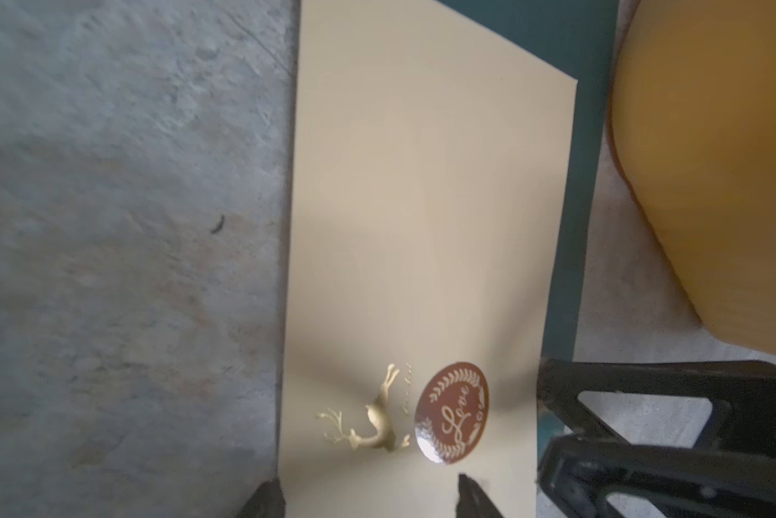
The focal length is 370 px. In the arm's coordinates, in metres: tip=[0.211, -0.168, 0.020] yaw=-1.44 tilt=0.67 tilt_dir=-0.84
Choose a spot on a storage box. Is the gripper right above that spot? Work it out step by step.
Storage box: pixel (717, 162)
Going straight down, the gripper lands at: (349, 462)
Gap right in the picture ~ 0.127 m
Gap up in the picture ~ 0.083 m
Picture right, in the arm's axes = (cos(yaw), sin(yaw)) = (cos(-1.44), sin(-1.44)) = (0.130, -0.991)
Picture up, in the arm's axes = (-sin(yaw), cos(yaw)) = (0.991, 0.130)
Move = gap right * picture right + gap up * picture up = 0.127 * (0.130, -0.991) + 0.083 * (0.991, 0.130) = (0.099, -0.115) m
New position = tip + move = (0.211, -0.168) + (0.099, -0.115) = (0.310, -0.283) m
Length of the move = sqrt(0.099**2 + (-0.115)**2) = 0.152 m
Lined up (within 0.02 m)? 0.152 >= 0.02, so no
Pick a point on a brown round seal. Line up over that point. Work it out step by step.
Brown round seal: pixel (451, 410)
Going straight down, the gripper lands at: (349, 462)
Gap right in the picture ~ 0.039 m
Gap up in the picture ~ 0.005 m
Picture right, in the arm's axes = (cos(yaw), sin(yaw)) = (cos(-1.44), sin(-1.44)) = (0.130, -0.991)
Picture up, in the arm's axes = (-sin(yaw), cos(yaw)) = (0.991, 0.130)
Move = gap right * picture right + gap up * picture up = 0.039 * (0.130, -0.991) + 0.005 * (0.991, 0.130) = (0.010, -0.038) m
New position = tip + move = (0.211, -0.168) + (0.010, -0.038) = (0.221, -0.206) m
Length of the move = sqrt(0.010**2 + (-0.038)**2) = 0.039 m
Lined up before moving (within 0.02 m)? 0.039 >= 0.02, so no
